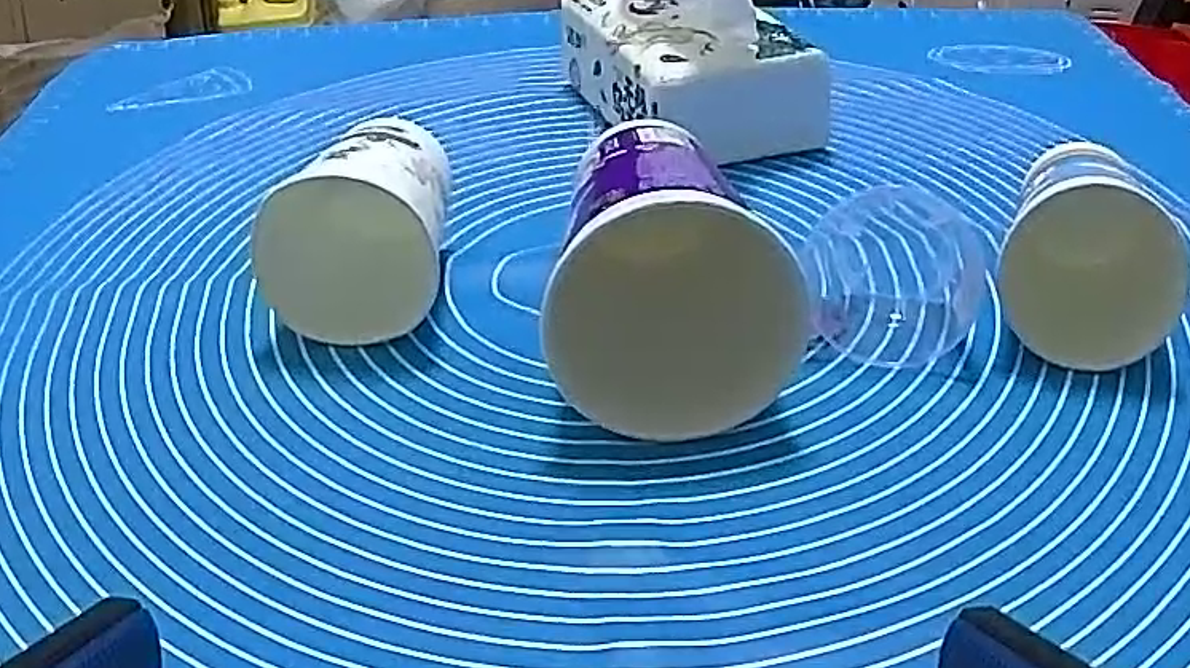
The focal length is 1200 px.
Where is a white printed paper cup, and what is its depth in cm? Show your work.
Location: (351, 252)
Edge pixels: (253, 218), (445, 240)
Apparent size = sqrt((445 - 253)**2 + (240 - 218)**2) = 193 px
Physical size ~ 6.7 cm
Depth = focal length * physical size / apparent size = 1200 * 6.7 / 193 = 41.7 cm
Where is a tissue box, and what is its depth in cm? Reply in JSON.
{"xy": [693, 62], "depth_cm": 51.3}
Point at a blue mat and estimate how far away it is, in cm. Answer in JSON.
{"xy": [555, 563], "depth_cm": 32.7}
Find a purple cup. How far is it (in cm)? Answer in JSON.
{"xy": [672, 295], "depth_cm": 34.8}
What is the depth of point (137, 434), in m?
0.38
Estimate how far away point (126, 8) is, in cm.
130.9
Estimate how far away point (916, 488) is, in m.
0.35
